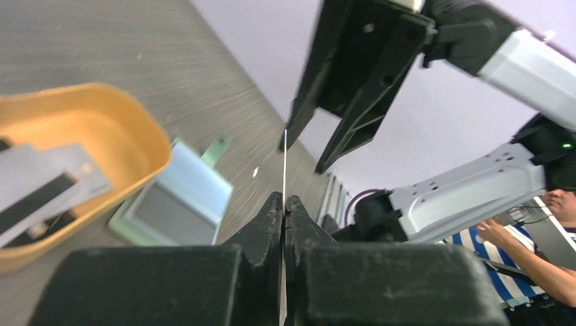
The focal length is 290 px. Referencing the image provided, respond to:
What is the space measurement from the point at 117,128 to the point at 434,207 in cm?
42.7

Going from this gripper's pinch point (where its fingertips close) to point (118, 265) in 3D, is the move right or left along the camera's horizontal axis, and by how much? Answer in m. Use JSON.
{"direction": "left", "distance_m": 0.017}

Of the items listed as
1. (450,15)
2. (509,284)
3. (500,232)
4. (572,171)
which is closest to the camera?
(450,15)

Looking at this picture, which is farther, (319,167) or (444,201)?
(444,201)

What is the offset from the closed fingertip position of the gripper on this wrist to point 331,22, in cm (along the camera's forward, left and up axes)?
(5.7, -3.3, 11.9)

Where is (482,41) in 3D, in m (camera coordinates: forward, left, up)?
(0.266, -0.178, 0.113)

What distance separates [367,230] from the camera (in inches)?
18.03

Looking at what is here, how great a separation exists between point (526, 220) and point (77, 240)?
1.181 m

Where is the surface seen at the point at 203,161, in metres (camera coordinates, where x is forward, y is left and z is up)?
(0.392, 0.113, 0.004)

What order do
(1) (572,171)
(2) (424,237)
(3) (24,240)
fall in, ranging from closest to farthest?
(3) (24,240) → (1) (572,171) → (2) (424,237)

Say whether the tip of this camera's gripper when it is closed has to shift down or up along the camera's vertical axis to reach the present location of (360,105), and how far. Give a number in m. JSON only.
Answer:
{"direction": "up", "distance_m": 0.059}

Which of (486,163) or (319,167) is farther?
(486,163)

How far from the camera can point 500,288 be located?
4.350ft

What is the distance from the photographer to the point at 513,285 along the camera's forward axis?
130.6 cm

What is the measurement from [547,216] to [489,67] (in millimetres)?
905

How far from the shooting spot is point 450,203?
42.6cm

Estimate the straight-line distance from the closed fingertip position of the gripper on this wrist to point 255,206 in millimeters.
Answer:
301

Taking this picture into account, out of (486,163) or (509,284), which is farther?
(509,284)

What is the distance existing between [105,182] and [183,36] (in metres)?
0.404

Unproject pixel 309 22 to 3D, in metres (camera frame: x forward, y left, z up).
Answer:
(0.676, -0.050, 0.329)

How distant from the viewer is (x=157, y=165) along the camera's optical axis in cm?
30.2

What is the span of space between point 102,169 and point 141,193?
41 millimetres

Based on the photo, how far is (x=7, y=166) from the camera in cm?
21.3

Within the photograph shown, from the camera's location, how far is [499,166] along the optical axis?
1.317 feet

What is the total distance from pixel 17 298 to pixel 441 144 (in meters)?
0.777

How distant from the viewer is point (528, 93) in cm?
32.1

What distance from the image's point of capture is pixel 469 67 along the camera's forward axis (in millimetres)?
292
